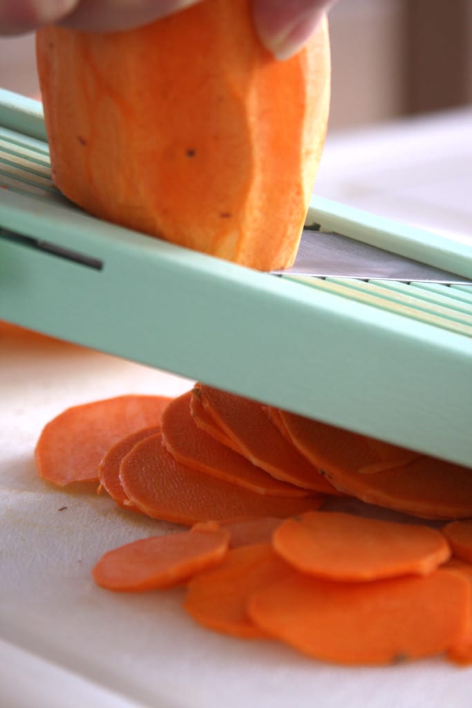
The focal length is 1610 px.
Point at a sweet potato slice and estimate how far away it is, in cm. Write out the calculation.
Location: (195, 491)
Edge pixels: (119, 472), (316, 507)
Apparent span = sqrt((316 - 119)^2 + (507 - 472)^2) = 200 px
Physical span ≈ 6.0 cm
Depth = focal length * physical span / apparent span = 1610 * 6.0 / 200 = 48.3 cm
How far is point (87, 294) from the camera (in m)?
0.425
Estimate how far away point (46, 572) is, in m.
0.452
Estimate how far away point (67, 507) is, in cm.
49.1
